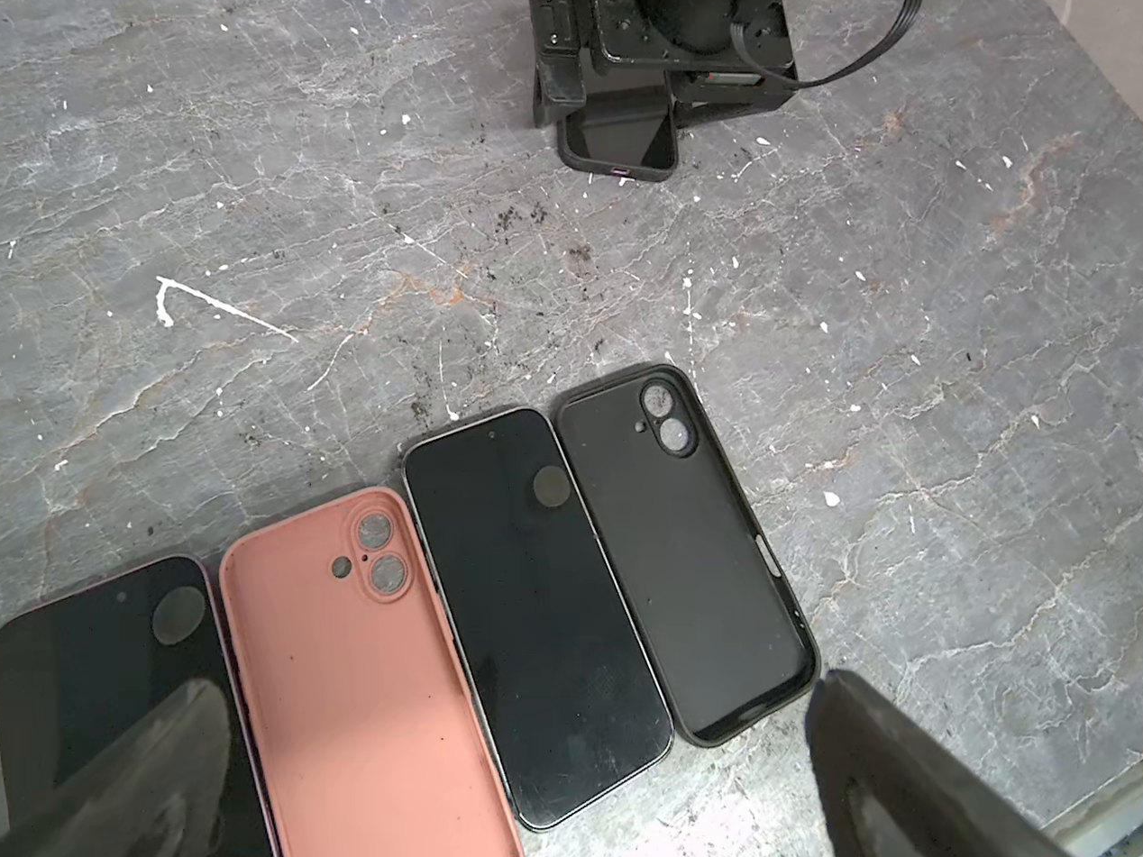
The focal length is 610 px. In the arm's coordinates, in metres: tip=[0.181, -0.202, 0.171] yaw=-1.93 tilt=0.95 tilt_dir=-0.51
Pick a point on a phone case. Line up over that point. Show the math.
Phone case: pixel (398, 841)
Spot straight below the gripper: (429, 716)
Offset right in the picture ≈ -0.009 m
Offset up in the picture ≈ -0.036 m
Picture right, in the arm's axes = (cos(yaw), sin(yaw)) = (cos(-1.93), sin(-1.93)) = (-0.352, -0.936)
Picture up, in the arm's axes = (-sin(yaw), cos(yaw)) = (0.936, -0.352)
Move = offset right × picture right + offset up × picture up = -0.009 × (-0.352, -0.936) + (-0.036) × (0.936, -0.352) = (-0.031, 0.021) m
Goal = tip + move = (0.181, -0.202) + (-0.031, 0.021) = (0.150, -0.181) m
Distance to move = √((-0.031)² + 0.021²) = 0.037 m
Already lined up (within 0.02 m)? 0.037 ≥ 0.02, so no
